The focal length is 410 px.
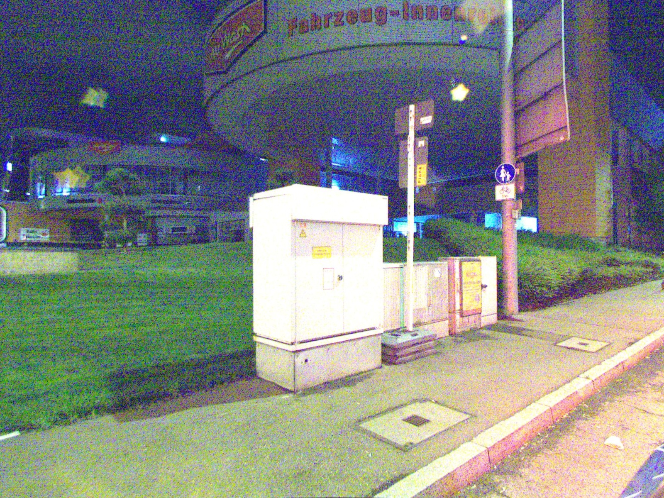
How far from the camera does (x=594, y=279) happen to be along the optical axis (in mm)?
14137

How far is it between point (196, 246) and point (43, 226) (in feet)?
178

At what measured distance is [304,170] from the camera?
1794 inches

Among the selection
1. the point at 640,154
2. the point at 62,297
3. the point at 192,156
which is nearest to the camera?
the point at 62,297

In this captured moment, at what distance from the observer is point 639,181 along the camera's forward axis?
35.3 m

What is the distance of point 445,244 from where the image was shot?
1492cm

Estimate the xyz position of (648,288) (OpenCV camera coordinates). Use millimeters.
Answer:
(10383, 1237, 13355)

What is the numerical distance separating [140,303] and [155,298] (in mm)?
429

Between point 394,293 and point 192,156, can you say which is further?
point 192,156

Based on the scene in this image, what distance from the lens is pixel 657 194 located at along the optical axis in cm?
3003

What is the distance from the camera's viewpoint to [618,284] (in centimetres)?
1392

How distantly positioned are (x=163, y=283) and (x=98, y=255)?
575 centimetres

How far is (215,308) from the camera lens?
6.31 metres

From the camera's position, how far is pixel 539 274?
9064mm

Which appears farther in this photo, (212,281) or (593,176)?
(593,176)

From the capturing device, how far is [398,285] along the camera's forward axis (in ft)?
18.0

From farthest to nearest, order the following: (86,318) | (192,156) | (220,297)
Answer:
1. (192,156)
2. (220,297)
3. (86,318)

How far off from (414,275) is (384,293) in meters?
1.17

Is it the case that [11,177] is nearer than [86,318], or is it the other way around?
[86,318]

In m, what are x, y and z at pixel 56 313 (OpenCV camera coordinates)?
(-3.42, 0.76, 5.19)

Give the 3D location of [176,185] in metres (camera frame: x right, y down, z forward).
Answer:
(-22.33, -8.82, 59.62)

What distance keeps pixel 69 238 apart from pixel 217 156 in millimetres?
24493

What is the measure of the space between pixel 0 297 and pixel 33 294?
357mm
